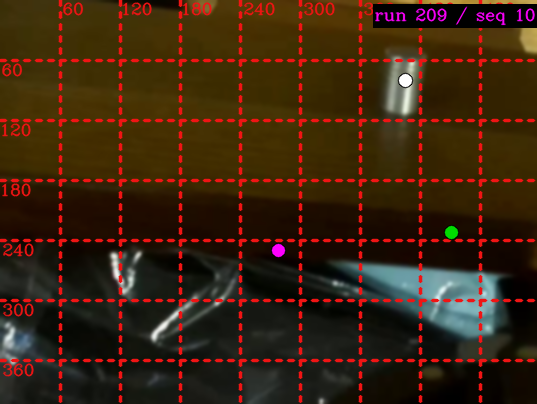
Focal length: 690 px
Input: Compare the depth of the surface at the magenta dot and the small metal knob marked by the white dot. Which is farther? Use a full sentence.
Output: Between the surface at the magenta dot and the small metal knob marked by the white dot, the object deeper in the scene is the small metal knob marked by the white dot.
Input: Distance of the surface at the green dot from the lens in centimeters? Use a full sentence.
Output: The range from the camera to the surface at the green dot is 14.6 cm.
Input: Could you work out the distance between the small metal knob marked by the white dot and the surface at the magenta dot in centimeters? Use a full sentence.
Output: The small metal knob marked by the white dot and the surface at the magenta dot are 6.3 cm apart.
